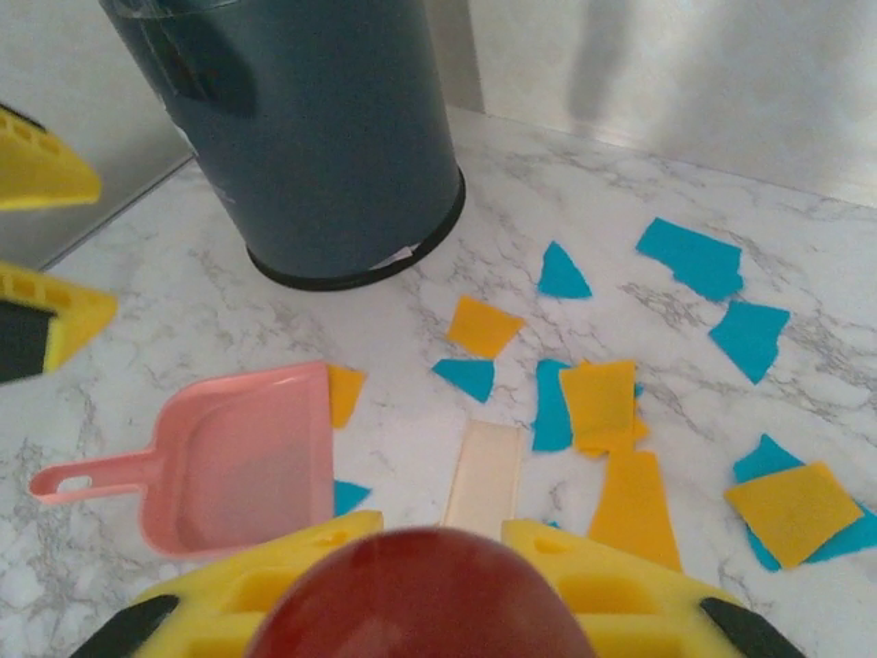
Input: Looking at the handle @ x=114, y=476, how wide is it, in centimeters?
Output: around 2.6 cm
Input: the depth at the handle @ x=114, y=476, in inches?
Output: around 15.0 in
